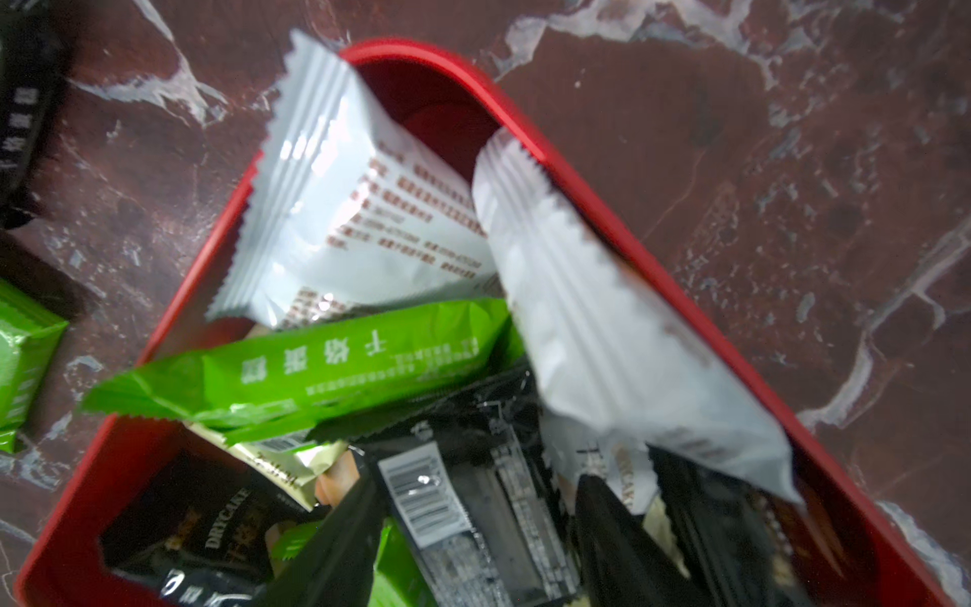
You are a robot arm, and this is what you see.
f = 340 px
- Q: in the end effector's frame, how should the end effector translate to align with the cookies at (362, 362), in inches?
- Left 1.0 in, up 1.8 in.
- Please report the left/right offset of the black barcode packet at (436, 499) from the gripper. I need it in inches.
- Left 0.4 in.
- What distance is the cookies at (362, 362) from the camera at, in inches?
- 2.8 in.
